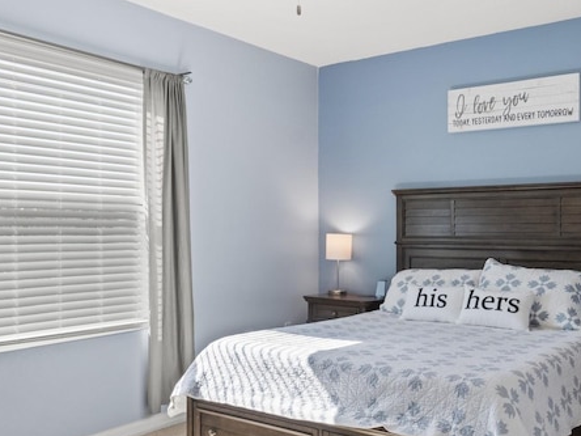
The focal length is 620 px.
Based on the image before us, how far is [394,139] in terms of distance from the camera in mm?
5075

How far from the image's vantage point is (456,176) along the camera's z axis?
473 cm

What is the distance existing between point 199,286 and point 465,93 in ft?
7.95

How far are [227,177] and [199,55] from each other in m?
0.88

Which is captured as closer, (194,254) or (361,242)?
(194,254)

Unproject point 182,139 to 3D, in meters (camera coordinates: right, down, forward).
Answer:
(-0.72, -0.52, 4.21)

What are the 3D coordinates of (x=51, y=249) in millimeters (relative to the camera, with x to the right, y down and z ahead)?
(-1342, 178, 3572)

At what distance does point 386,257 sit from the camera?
200 inches

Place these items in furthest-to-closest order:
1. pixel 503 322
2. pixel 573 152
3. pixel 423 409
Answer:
pixel 573 152
pixel 503 322
pixel 423 409

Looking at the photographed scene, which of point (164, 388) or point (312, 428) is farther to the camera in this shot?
point (164, 388)

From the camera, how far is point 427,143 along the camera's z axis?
4.89 meters

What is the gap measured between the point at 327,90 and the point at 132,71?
2.01 metres

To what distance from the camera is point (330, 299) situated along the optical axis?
4.89 meters

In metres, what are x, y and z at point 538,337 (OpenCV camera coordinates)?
(1.33, 0.64, 3.27)

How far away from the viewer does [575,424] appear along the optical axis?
8.83 ft

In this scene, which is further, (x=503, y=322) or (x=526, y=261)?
(x=526, y=261)

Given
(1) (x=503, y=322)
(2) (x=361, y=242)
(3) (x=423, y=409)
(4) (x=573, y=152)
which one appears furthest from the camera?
(2) (x=361, y=242)

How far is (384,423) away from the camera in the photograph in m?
2.48

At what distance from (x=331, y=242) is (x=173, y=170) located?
5.15 ft

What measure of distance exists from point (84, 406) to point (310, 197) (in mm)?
2592

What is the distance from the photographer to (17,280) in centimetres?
340

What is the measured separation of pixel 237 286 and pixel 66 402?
4.97 ft

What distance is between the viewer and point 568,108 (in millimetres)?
4201
